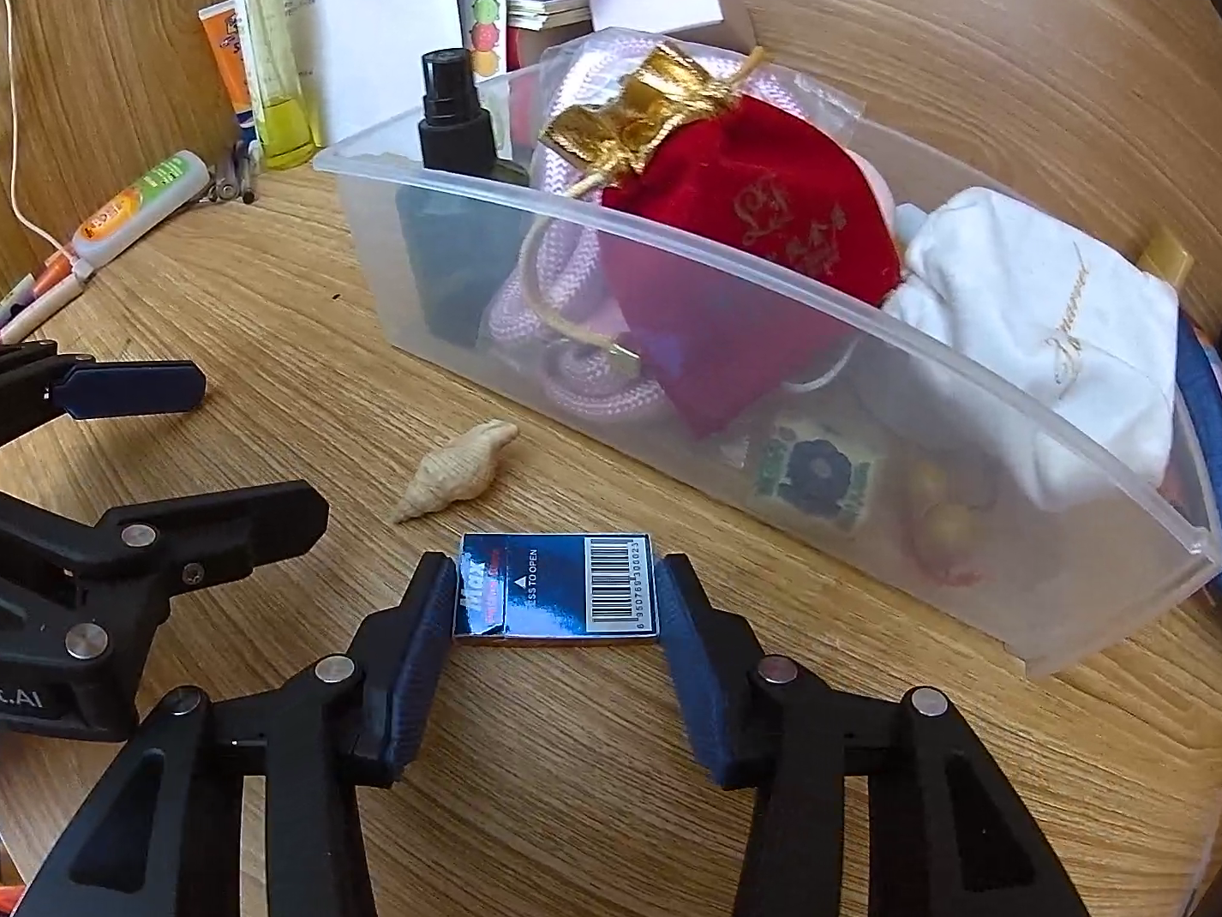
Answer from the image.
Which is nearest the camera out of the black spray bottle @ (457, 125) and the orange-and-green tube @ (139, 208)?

It looks like the black spray bottle is nearer.

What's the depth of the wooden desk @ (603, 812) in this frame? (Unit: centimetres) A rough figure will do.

I'd say 9cm.

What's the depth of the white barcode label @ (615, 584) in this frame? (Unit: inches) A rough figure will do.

I'd say 5in.

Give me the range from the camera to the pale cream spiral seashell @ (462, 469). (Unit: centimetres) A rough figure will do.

It's roughly 13cm from the lens.

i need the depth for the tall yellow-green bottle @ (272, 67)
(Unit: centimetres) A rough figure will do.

Looks like 24cm.

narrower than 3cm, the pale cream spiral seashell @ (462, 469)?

yes

